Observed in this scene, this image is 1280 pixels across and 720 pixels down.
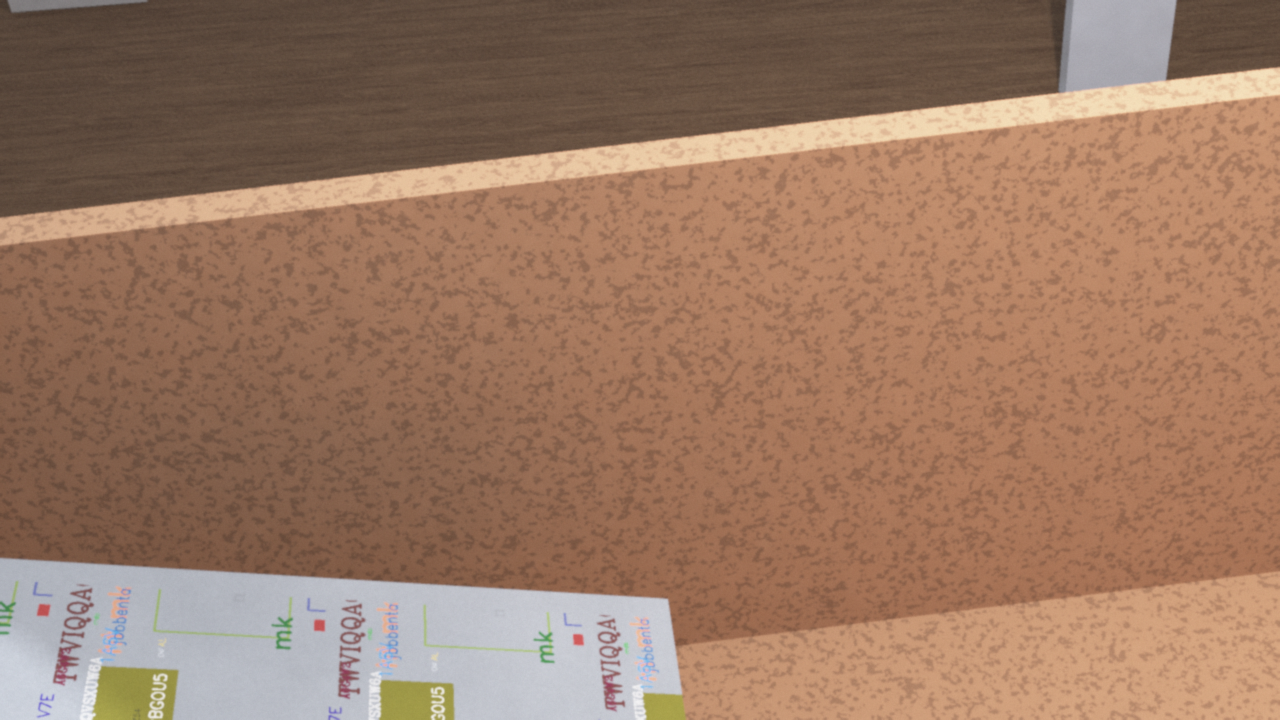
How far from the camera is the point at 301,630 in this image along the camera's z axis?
0.37 metres

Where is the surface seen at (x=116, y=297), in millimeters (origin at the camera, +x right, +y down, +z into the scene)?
(-124, -15, 413)

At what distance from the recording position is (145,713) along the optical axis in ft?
1.14

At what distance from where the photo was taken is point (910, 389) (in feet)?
1.49

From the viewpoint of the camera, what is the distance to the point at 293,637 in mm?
370

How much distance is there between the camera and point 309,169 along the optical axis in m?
2.42

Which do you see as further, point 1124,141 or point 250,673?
point 1124,141

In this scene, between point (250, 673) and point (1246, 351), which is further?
point (1246, 351)

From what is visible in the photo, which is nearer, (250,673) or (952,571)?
(250,673)

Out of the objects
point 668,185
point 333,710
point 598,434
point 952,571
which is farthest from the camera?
point 952,571

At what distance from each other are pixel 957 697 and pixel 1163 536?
77 millimetres

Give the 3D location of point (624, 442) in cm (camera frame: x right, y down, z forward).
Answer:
(-0.4, 2.2, 45.7)

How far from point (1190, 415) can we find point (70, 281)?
0.956 ft

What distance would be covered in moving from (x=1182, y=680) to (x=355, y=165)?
2040 millimetres

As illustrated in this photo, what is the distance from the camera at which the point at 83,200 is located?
2404 mm

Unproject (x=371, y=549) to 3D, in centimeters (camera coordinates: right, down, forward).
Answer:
(-7.3, 5.2, 47.3)

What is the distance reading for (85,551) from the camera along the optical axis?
1.522ft

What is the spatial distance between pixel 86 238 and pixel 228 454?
7.3cm

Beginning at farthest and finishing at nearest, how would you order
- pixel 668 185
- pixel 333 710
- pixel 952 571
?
pixel 952 571 > pixel 668 185 > pixel 333 710

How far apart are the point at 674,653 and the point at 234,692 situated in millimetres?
96

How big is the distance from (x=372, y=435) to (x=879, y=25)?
225.6 cm

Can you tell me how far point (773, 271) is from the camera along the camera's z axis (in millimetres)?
426

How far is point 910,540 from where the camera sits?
491 millimetres
